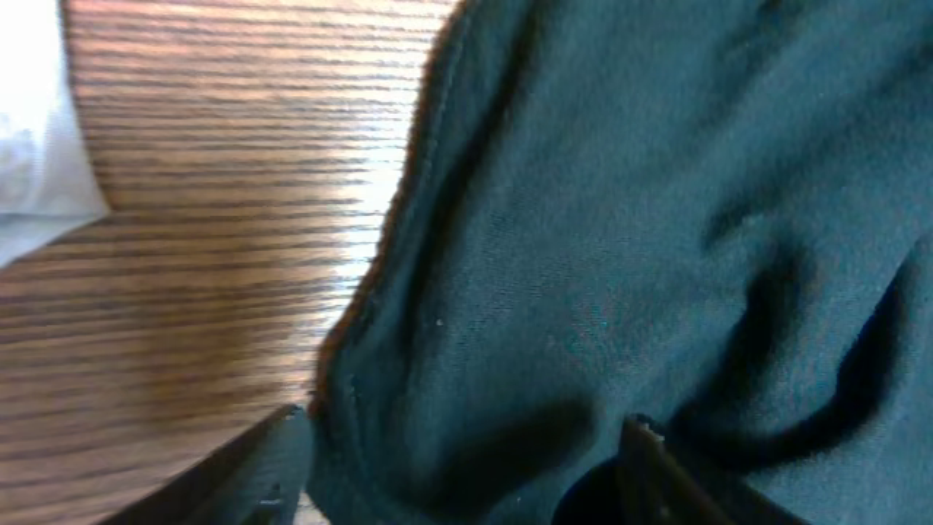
### What depth would a depth sensor at the camera report for the dark fabric at (659, 254)?
Looks like 12.8 centimetres.

### What depth would a depth sensor at the camera report for the cloth at (50, 194)?
Looks like 9.0 centimetres.

### Exercise: find the lateral displacement from the fingertips to the cloth at (50, 194).
Just about 7.9 centimetres to the left.

### Tell me which way, left or right, the TCP should go for the dark fabric at (659, 254).
Going by the photo, right.

### Teleop check: in the wrist view, should I jog up or down to line up with the dark fabric at (659, 254), and how far?
Moving 1.8 centimetres up aligns it.

